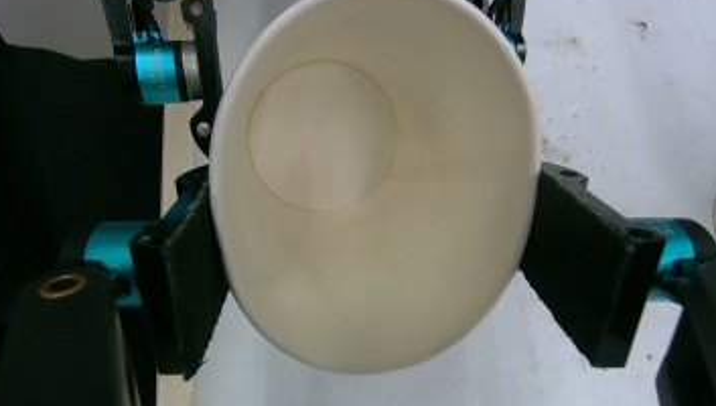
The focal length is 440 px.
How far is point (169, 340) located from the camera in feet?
0.243

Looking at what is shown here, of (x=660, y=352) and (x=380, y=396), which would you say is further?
(x=660, y=352)

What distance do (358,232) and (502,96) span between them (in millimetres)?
57

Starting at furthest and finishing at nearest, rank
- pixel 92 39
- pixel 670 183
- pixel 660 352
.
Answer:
pixel 92 39, pixel 670 183, pixel 660 352

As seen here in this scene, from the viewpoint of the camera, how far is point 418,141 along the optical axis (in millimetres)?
135

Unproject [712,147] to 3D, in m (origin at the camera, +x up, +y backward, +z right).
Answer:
(0.030, -0.248, 0.194)

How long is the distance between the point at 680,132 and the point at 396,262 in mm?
218

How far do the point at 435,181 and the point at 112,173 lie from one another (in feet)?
0.832

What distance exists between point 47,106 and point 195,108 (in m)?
0.166

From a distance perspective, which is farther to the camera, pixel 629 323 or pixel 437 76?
pixel 437 76

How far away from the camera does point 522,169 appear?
10.2 centimetres

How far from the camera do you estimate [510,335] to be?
0.636 feet

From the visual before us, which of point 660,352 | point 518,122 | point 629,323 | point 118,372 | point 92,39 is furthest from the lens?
point 92,39

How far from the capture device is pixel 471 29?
9.1 centimetres

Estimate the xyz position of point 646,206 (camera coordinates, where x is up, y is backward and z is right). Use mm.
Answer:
(-2, -228, 146)

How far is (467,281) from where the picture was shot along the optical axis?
0.104 metres

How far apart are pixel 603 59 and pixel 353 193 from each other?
195mm

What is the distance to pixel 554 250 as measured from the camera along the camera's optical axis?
95mm

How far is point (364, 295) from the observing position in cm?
10.8

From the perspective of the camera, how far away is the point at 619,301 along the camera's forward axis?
0.077m

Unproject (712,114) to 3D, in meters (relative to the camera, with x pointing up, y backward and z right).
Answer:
(0.050, -0.257, 0.200)

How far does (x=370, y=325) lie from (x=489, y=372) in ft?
0.364

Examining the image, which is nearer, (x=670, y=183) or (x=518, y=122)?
(x=518, y=122)
